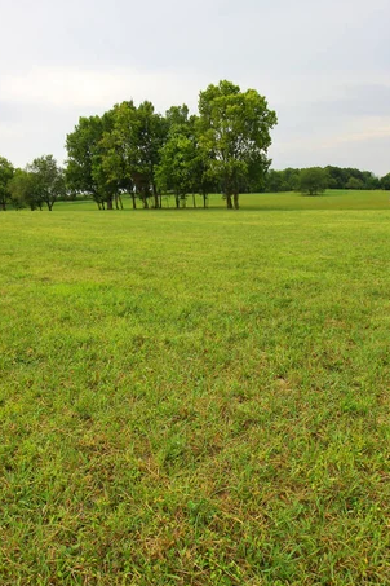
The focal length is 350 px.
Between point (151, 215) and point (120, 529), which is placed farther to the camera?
point (151, 215)

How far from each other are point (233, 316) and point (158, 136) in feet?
146

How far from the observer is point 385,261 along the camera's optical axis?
28.0 feet

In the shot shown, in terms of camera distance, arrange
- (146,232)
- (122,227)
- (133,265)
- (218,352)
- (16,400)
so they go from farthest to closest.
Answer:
(122,227)
(146,232)
(133,265)
(218,352)
(16,400)

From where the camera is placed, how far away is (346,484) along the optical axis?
85.4 inches

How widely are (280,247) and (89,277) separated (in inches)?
242

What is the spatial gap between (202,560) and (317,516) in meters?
0.72

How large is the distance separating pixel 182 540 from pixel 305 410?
1.51 metres

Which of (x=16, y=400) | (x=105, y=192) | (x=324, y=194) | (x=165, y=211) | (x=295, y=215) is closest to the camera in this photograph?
(x=16, y=400)

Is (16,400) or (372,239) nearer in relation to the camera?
(16,400)

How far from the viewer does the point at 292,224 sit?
62.4ft

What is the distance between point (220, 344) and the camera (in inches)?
165

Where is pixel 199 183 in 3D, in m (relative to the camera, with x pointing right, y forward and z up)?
(0.53, 41.10, 12.50)

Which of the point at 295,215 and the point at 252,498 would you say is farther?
the point at 295,215

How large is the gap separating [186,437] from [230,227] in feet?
54.0

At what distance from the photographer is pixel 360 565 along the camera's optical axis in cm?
168

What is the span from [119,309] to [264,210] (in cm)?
3319

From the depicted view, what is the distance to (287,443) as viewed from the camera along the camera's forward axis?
100 inches

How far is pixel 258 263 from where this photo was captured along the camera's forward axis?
8.72m

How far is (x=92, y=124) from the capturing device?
156ft

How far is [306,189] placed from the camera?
80.1m

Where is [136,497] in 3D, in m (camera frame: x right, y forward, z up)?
(-0.36, 2.12, -1.26)

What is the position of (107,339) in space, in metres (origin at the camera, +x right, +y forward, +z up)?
(-1.08, 4.35, -0.58)
